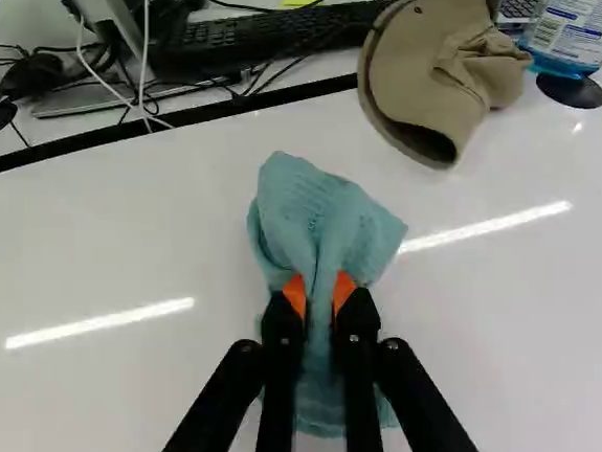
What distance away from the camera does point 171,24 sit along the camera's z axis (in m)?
0.433

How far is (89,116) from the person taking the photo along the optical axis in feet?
1.216

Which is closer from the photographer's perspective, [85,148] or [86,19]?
[86,19]

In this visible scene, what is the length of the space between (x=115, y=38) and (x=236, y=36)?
5.99 inches

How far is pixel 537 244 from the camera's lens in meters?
0.211

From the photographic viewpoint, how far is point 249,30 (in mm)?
389

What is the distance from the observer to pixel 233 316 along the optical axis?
20.8 cm

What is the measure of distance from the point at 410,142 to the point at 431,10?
0.235 m

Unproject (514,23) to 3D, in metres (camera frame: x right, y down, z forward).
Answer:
(0.330, -0.314, 0.369)

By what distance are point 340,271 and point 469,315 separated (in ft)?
0.417

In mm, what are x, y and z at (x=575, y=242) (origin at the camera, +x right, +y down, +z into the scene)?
(251, 14, 207)

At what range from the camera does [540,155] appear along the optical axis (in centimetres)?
26.3

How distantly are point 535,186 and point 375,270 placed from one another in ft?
0.724

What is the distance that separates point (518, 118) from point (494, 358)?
0.960 feet

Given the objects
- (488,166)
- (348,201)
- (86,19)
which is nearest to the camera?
(348,201)

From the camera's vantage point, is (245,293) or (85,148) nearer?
(245,293)

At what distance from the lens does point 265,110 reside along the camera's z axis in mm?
347

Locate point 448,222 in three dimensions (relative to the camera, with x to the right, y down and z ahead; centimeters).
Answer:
(14.3, -0.4, 23.2)

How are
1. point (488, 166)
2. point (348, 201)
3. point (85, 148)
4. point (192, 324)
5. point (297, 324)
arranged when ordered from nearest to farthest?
point (297, 324) → point (348, 201) → point (192, 324) → point (488, 166) → point (85, 148)

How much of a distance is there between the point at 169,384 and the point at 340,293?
0.155m

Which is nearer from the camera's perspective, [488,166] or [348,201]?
[348,201]

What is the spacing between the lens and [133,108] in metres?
0.362

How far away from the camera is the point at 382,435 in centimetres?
15.4
